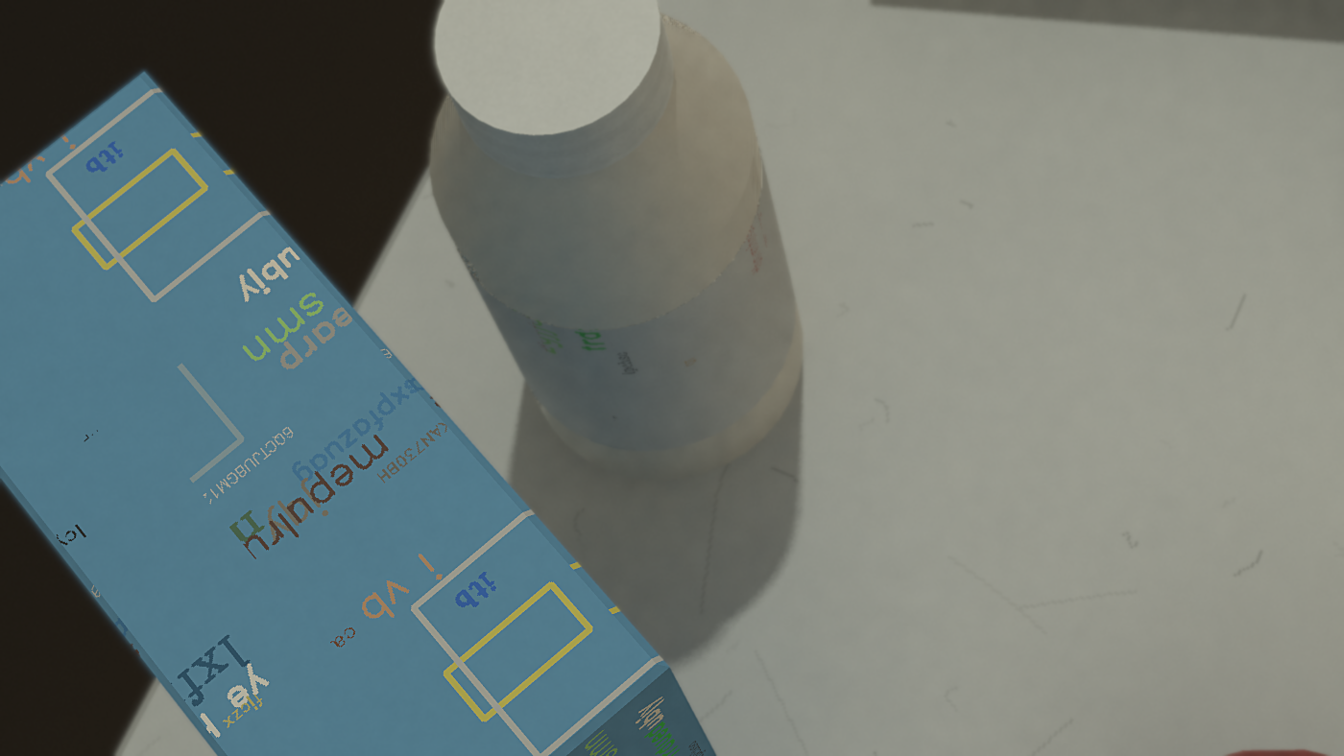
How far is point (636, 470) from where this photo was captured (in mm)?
434

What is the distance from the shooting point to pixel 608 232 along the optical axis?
357mm

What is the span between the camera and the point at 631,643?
0.24 metres

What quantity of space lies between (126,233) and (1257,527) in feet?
0.72

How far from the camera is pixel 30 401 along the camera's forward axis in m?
0.26

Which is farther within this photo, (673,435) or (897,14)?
(897,14)

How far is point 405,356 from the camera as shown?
452 millimetres

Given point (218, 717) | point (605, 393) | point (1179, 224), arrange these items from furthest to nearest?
point (1179, 224) → point (605, 393) → point (218, 717)

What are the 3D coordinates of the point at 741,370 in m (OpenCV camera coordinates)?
(0.011, -0.001, 0.408)

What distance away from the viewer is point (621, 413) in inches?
16.02

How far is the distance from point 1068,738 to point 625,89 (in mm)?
138

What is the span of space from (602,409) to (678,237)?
5.3 centimetres

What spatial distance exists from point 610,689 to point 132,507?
0.05 meters

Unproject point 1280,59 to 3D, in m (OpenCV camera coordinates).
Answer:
(0.104, -0.055, 0.449)

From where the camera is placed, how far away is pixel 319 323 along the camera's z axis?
256mm

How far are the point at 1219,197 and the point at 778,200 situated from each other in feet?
0.25

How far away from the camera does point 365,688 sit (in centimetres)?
24.1

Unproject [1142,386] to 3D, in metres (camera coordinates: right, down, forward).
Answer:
(0.078, 0.001, 0.431)

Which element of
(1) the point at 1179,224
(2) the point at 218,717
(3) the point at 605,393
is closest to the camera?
(2) the point at 218,717

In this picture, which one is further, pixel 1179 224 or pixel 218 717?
pixel 1179 224

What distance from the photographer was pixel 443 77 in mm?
341

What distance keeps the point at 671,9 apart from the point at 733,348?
9.4 cm
